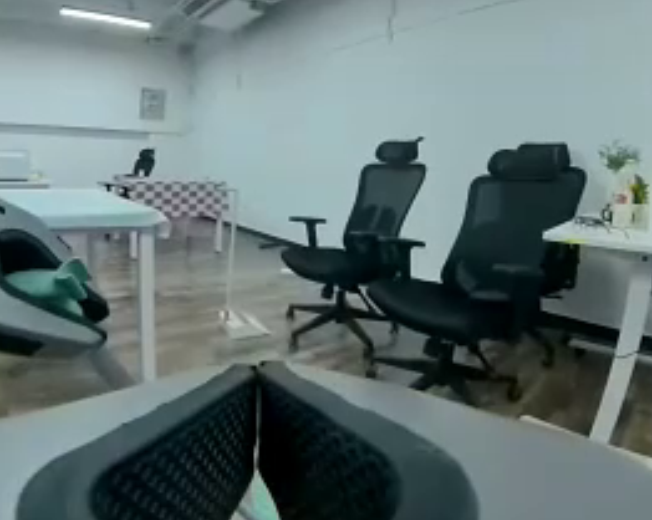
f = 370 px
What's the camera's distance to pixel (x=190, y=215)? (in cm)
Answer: 349.3 cm
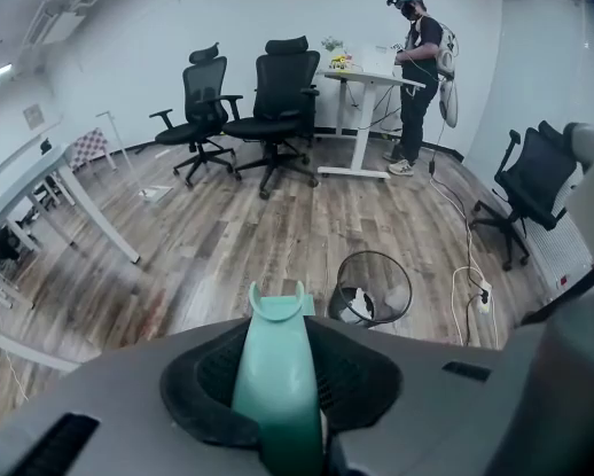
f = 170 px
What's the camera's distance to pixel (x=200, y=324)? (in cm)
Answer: 63.0 cm
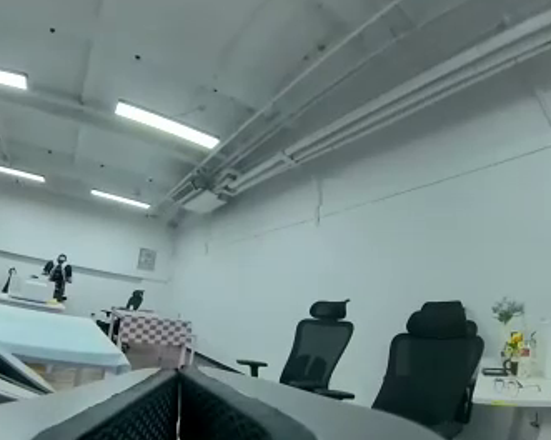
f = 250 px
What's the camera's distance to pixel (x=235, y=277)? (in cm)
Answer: 392.5 cm
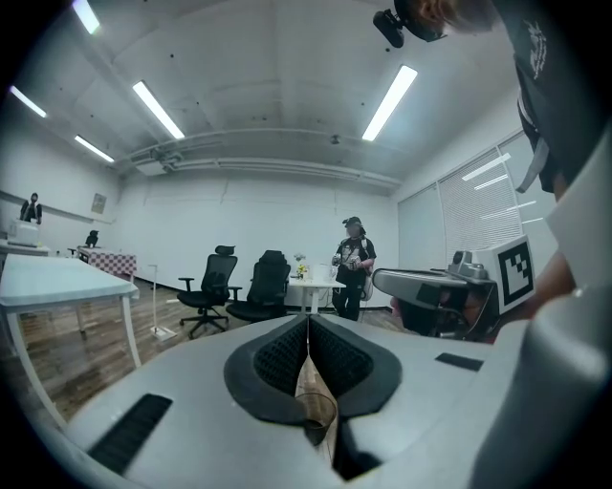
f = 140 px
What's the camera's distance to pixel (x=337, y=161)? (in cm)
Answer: 294.2 cm
